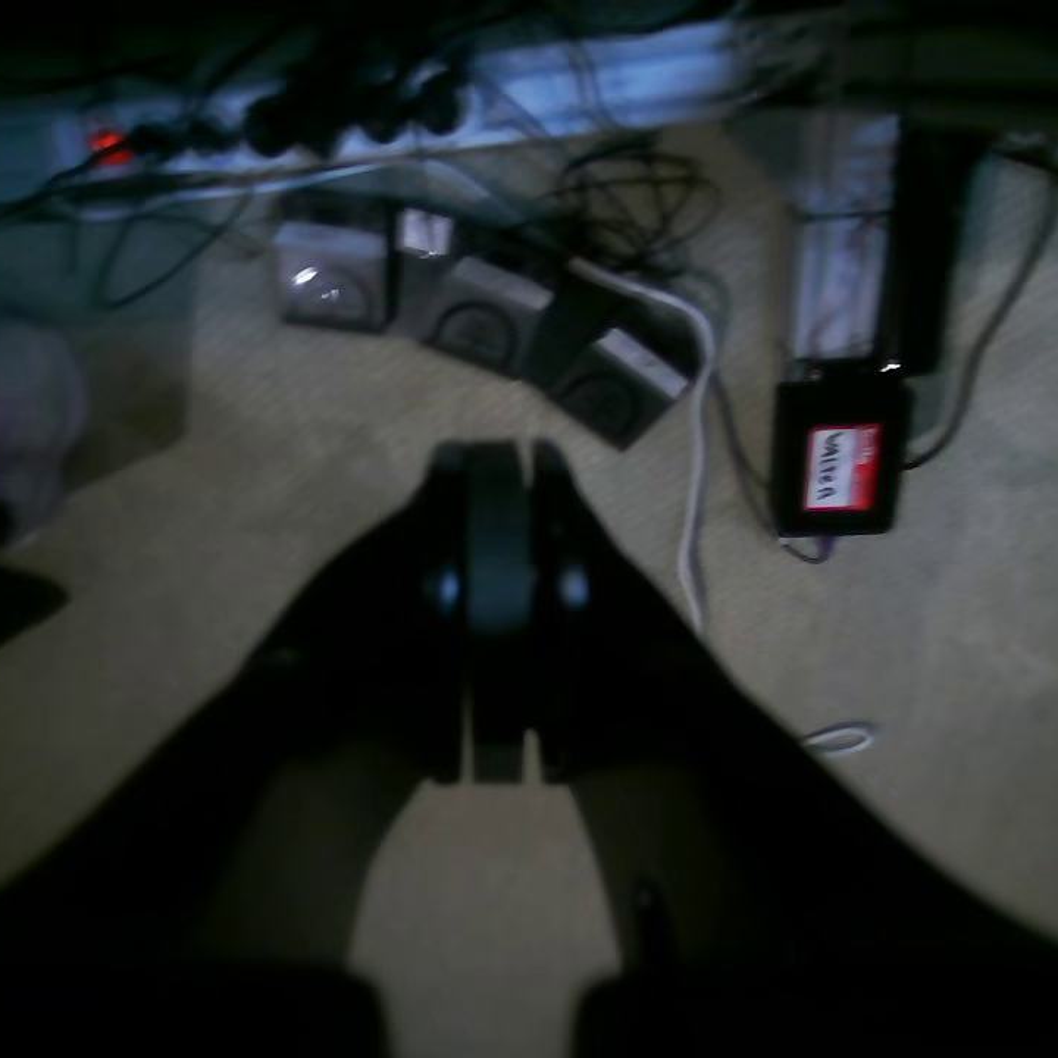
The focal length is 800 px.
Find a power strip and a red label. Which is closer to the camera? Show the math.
Power strip: at (357, 109), depth ~ 58.6 cm
Red label: at (841, 470), depth ~ 70.8 cm
Comparison: 58.6 < 70.8
Closer to the camera: power strip
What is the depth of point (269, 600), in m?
0.94
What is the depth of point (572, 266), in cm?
71.2
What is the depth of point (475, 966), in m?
1.18
